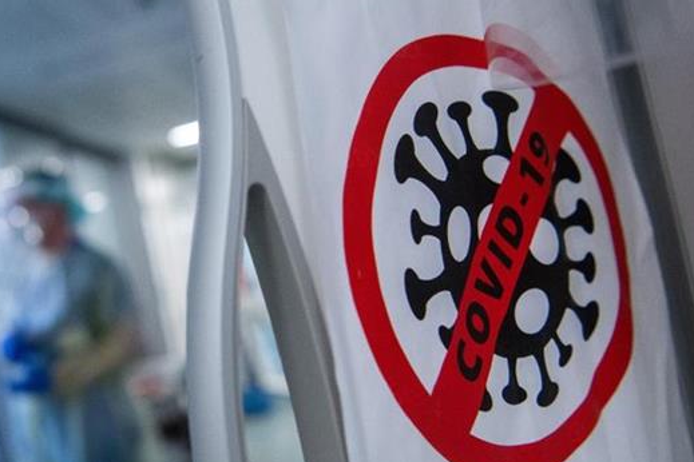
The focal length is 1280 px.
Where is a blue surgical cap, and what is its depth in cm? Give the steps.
Position in the image: (50, 191)
Opposite edges: (23, 175), (84, 211)
Size in pixels = sqrt((84 - 23)^2 + (211 - 175)^2) = 71 px
Real size ≈ 25.0 cm
Depth = focal length * real size / size in pixels = 1280 * 25.0 / 71 = 450.7 cm
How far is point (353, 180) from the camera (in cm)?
177.1
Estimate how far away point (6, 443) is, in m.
5.392
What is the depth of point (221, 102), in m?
1.652
